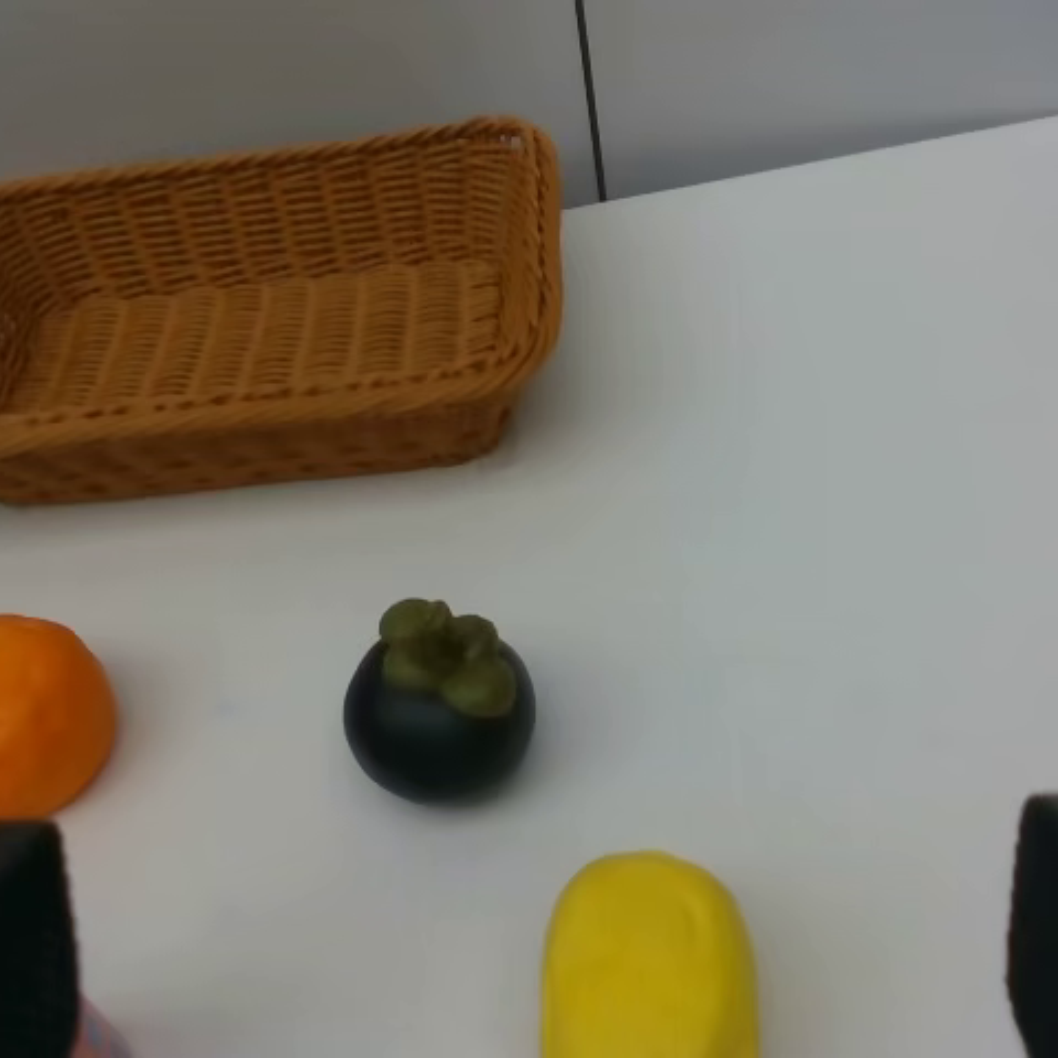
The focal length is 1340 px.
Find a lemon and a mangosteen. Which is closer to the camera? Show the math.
Lemon: pixel (651, 959), depth ≈ 33.4 cm
Mangosteen: pixel (437, 706), depth ≈ 41.1 cm
Comparison: 33.4 < 41.1
Answer: lemon
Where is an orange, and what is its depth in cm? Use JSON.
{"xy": [3, 715], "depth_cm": 44.0}
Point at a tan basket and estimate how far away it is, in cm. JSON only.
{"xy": [214, 309], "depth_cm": 67.8}
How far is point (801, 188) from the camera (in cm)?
67.1
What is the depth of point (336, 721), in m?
0.476
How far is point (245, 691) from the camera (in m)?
0.491
